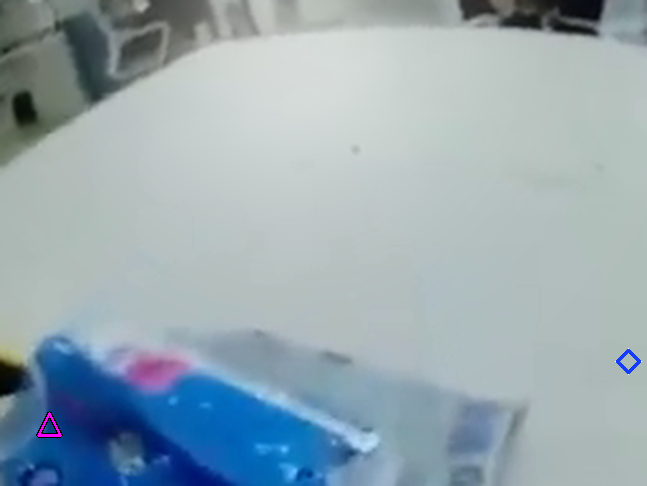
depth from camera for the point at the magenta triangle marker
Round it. Around 19 cm.
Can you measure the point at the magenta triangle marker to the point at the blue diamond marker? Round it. Straight line: 26 cm.
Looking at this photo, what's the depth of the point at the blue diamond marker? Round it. It's 22 cm away.
